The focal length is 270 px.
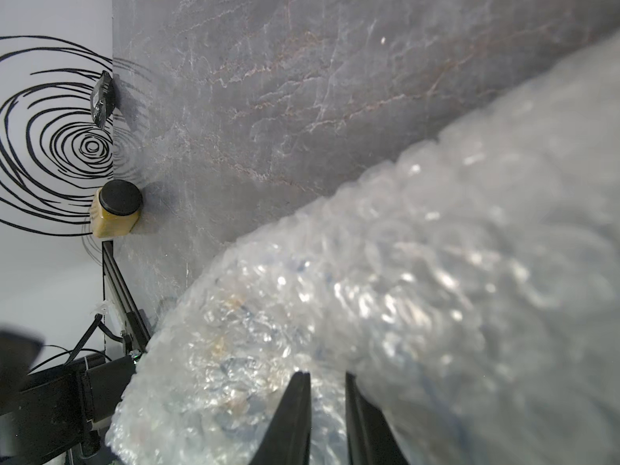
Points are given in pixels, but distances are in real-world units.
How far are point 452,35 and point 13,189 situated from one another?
66.3 centimetres

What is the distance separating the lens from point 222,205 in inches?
8.59

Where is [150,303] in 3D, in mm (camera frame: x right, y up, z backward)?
(-219, -92, -384)

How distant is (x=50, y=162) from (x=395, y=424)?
2.118 feet

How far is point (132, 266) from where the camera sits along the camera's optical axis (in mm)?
440

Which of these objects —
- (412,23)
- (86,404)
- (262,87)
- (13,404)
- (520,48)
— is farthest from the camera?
(86,404)

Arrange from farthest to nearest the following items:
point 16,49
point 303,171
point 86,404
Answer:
point 16,49 → point 86,404 → point 303,171

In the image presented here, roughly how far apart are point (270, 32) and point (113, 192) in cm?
30.0

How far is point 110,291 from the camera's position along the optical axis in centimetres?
55.6

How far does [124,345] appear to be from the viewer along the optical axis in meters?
0.419

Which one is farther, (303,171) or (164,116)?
(164,116)

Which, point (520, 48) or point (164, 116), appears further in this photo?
point (164, 116)

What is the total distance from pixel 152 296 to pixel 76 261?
331 millimetres

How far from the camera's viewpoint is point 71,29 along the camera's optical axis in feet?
1.435

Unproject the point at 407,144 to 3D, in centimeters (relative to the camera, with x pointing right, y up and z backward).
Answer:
(4.0, 3.3, -10.5)

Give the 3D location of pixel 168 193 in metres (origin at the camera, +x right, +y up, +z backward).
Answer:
(-0.154, 0.040, -0.301)

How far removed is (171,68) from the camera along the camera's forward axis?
0.269 metres

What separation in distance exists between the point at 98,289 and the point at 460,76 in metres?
0.761

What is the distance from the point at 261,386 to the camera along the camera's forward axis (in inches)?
4.88

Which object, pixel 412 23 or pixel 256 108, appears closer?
pixel 412 23

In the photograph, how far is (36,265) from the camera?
535 mm

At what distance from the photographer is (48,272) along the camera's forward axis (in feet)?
1.810

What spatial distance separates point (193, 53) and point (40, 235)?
510 millimetres
